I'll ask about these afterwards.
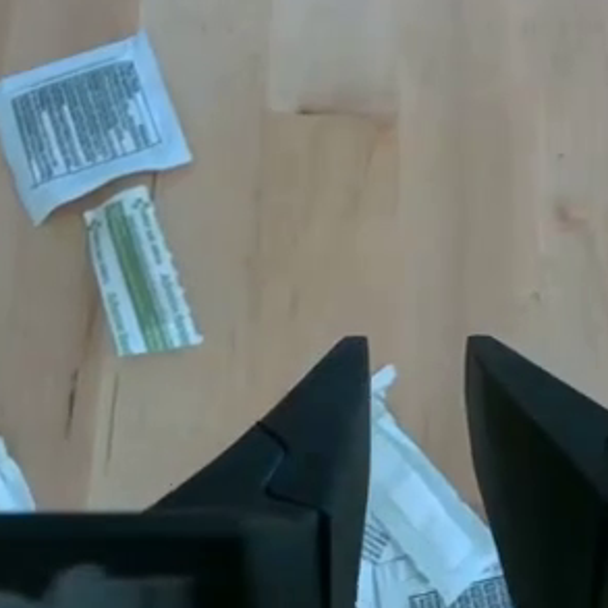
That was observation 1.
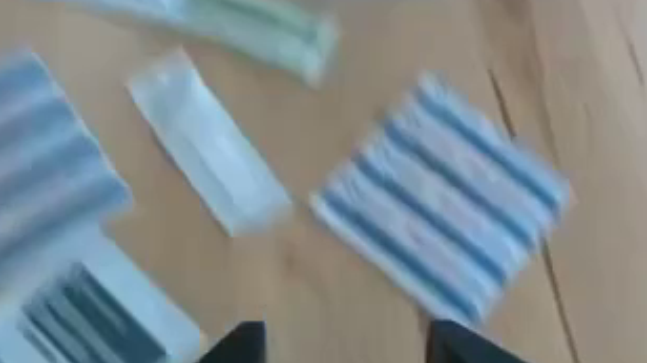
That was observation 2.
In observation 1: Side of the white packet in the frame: right.
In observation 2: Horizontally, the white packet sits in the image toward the left.
